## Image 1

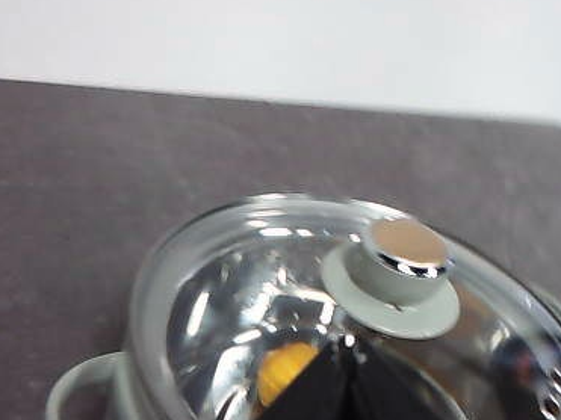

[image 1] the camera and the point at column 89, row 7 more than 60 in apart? Nope
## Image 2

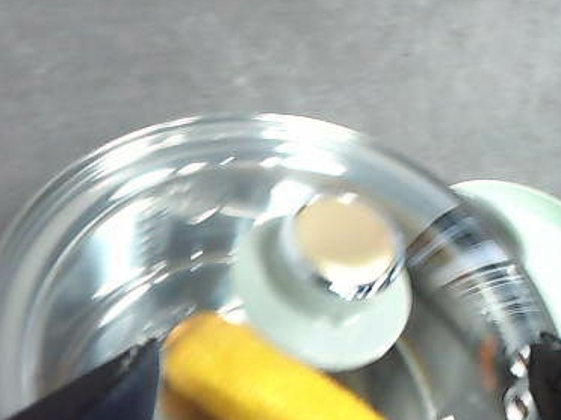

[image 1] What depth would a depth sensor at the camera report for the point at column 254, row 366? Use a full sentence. From where the picture was taken, the point at column 254, row 366 is about 15.3 in away.
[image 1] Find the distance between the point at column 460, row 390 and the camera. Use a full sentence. The distance from the camera to the point at column 460, row 390 is 16.0 in.
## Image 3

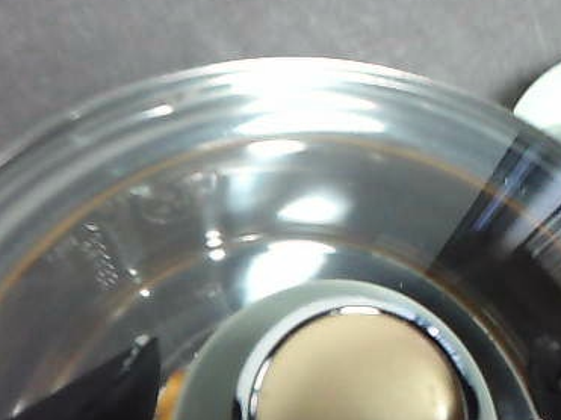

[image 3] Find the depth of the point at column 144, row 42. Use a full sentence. Measured from the camera, the point at column 144, row 42 is 15.5 in away.
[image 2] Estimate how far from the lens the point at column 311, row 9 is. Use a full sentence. The point at column 311, row 9 is at a depth of 27.2 in.
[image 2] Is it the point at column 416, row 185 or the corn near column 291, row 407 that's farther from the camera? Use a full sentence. Comparing the point at column 416, row 185 with the corn near column 291, row 407, the object at greater depth is the point at column 416, row 185.
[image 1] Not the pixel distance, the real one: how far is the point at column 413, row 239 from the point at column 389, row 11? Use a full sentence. The point at column 413, row 239 and the point at column 389, row 11 are 25.5 in apart.
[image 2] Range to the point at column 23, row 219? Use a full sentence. The estimated depth of the point at column 23, row 219 from the camera is 11.2 in.
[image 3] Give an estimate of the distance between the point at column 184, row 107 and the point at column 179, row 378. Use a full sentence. The point at column 179, row 378 lies at a distance from the point at column 184, row 107 of about 3.3 in.
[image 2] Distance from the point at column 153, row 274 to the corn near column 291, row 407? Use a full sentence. The real-world distance between the corn near column 291, row 407 and the point at column 153, row 274 is approximately 5.2 in.
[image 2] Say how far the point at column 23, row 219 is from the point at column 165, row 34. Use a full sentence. As the crow flies, the point at column 23, row 219 to the point at column 165, row 34 is 14.1 in.
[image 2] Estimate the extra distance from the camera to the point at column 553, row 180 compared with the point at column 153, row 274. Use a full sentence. The extra depth of the point at column 553, row 180 over the point at column 153, row 274 is 10.5 in.
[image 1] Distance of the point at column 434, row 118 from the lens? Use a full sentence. The distance from the camera to the point at column 434, row 118 is 38.2 in.
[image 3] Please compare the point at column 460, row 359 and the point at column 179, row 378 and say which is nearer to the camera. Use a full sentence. Depth-wise, of the point at column 460, row 359 and the point at column 179, row 378, the nearer is the point at column 460, row 359.
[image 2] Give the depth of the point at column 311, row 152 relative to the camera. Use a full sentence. The point at column 311, row 152 appears at a camera distance of 14.1 in.
